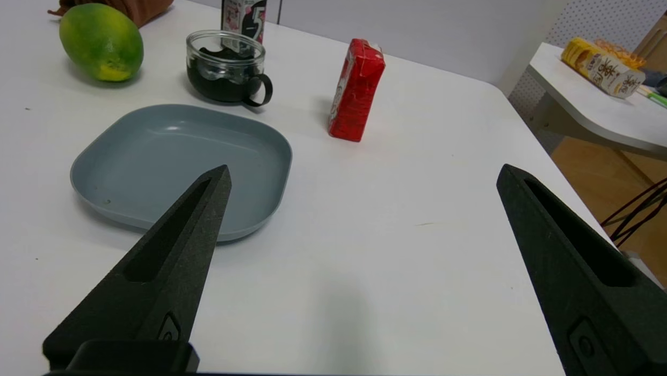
From the lens, pixel column 359, row 113 is about 344 mm away.
The range from the camera to pixel column 318, row 229 is 262 mm.
The distance between the lens and pixel column 462, row 192 is 347 mm.
The distance from the camera to pixel column 556, row 51 is 1027 mm.
The estimated depth of the dish at column 175, row 162 from the camera is 275 mm.
Pixel column 201, row 169 and the dish at column 175, row 162 are 21 mm apart.
